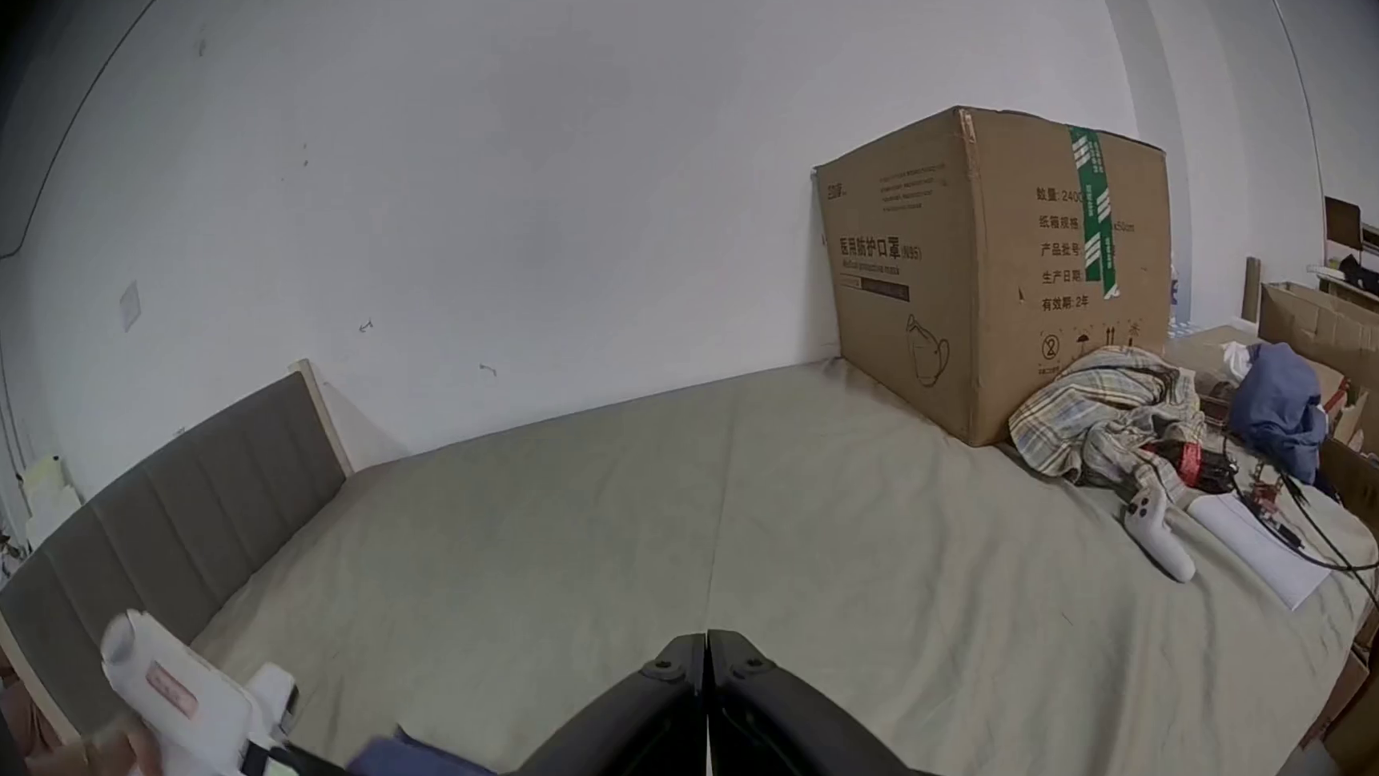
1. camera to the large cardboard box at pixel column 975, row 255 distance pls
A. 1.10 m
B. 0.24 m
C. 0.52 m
C. 0.52 m
